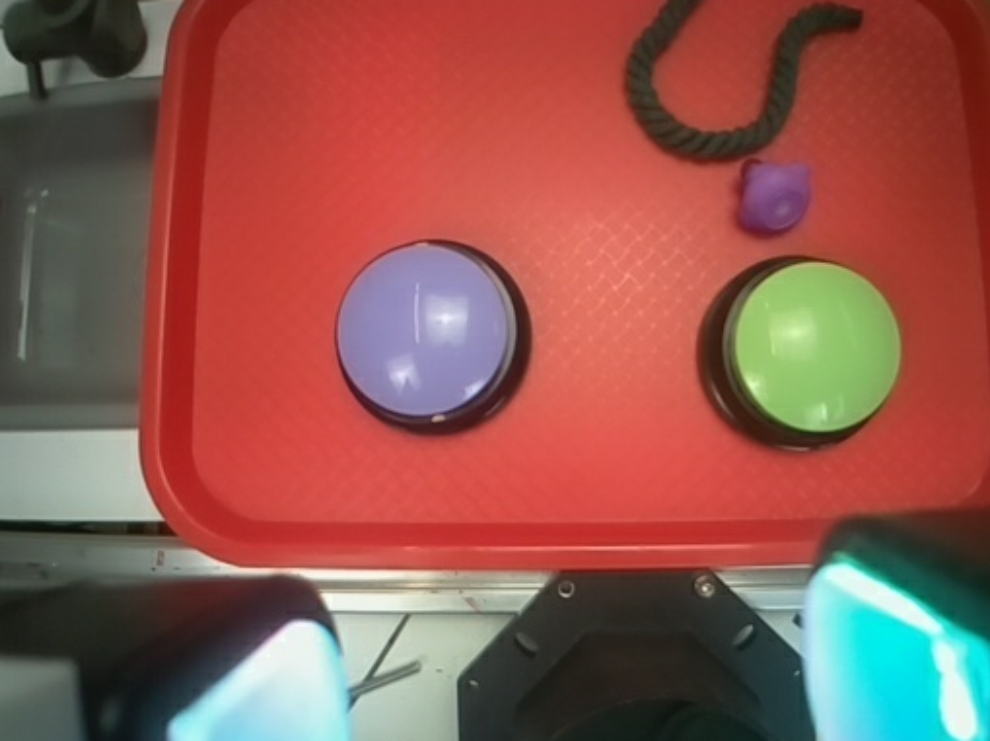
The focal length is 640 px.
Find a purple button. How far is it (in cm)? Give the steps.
Pixel: (428, 331)
Edge pixels: (337, 335), (518, 335)
Span in the image = 518 - 337 = 181 px
Real span ~ 7.7 cm
Depth = focal length * real span / span in the image = 640 * 7.7 / 181 = 27.2 cm
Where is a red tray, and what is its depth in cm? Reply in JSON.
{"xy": [572, 86], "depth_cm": 30.7}
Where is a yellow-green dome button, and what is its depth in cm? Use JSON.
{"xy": [812, 349], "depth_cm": 26.5}
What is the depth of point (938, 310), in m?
0.30
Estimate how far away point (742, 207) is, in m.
0.29
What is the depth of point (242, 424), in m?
0.29
